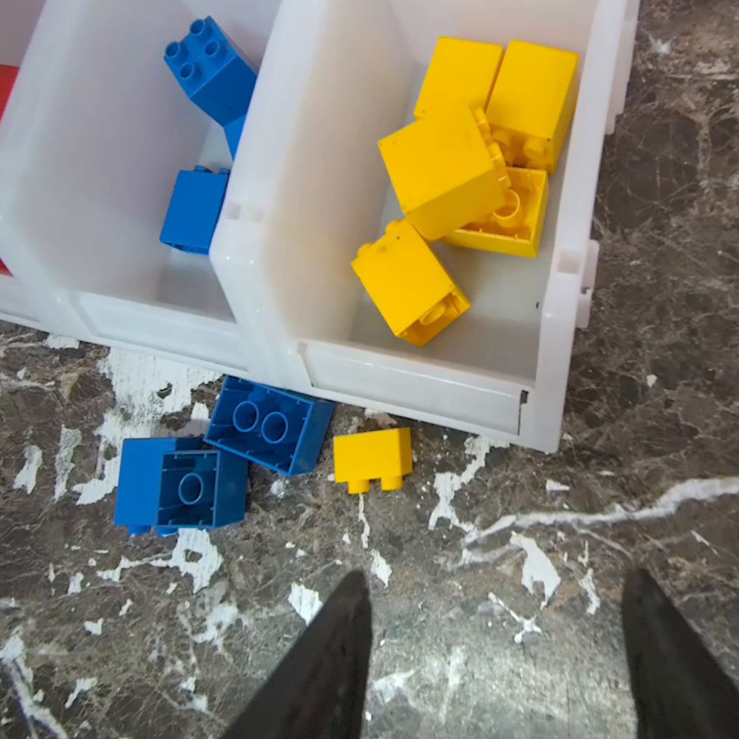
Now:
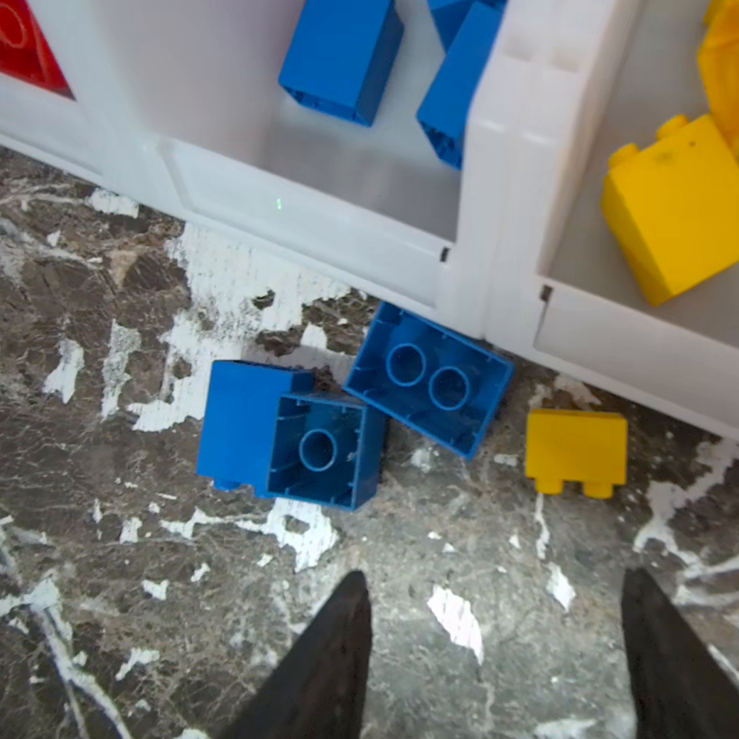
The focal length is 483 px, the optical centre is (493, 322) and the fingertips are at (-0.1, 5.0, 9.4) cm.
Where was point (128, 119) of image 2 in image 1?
[48, 283]
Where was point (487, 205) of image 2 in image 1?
[242, 303]
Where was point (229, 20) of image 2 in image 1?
[116, 210]
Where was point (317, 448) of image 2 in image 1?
[190, 487]
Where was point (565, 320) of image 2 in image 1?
[321, 363]
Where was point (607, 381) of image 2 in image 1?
[369, 402]
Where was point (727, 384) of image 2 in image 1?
[420, 386]
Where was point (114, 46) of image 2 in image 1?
[32, 244]
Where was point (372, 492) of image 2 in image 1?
[240, 517]
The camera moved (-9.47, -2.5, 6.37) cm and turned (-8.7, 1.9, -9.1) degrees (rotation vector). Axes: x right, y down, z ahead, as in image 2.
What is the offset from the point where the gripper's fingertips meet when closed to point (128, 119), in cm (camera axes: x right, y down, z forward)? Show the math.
Match in image 1: (48, 283)
Lens distortion: small
Without the rotation = (48, 283) rotated by (8.7, -1.9, 9.1) degrees = (19, 128)
Shift in x = 19 - 128 = -109 px
Pixels from centre = 19 - 493 = -474 px
Depth = (focal length * move right - pixels from centre * move ahead) / shift = (483 * (-9.47) - (-474) * 6.37) / (-109) = (-4574.01 - (-3019.38)) / (-109) = -1554.63 / (-109) = 14.3 cm
Right of the camera: about -10.9 cm
Down from the camera: about -5.7 cm
From the fingertips = (right, down, depth) - fingertips = (-10.9, -5.7, 14.3) - (-0.1, 5.0, 9.4) = (-10.8, -10.7, 4.9) cm
Between the fingers? no
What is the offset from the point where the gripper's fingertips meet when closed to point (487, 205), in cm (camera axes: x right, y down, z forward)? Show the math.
Match in image 1: (242, 303)
Lens distortion: small
Without the rotation = (242, 303) rotated by (8.7, -1.9, 9.1) degrees = (227, 185)
Shift in x = 227 - 487 = -260 px
Pixels from centre = 227 - 493 = -266 px
Depth = (focal length * move right - pixels from centre * move ahead) / shift = (483 * (-9.47) - (-266) * 6.37) / (-260) = (-4574.01 - (-1694.42)) / (-260) = -2879.59 / (-260) = 11.1 cm
Right of the camera: about -0.1 cm
Down from the camera: about -2.5 cm
From the fingertips = (right, down, depth) - fingertips = (-0.1, -2.5, 11.1) - (-0.1, 5.0, 9.4) = (0.0, -7.5, 1.7) cm
Between the fingers? no
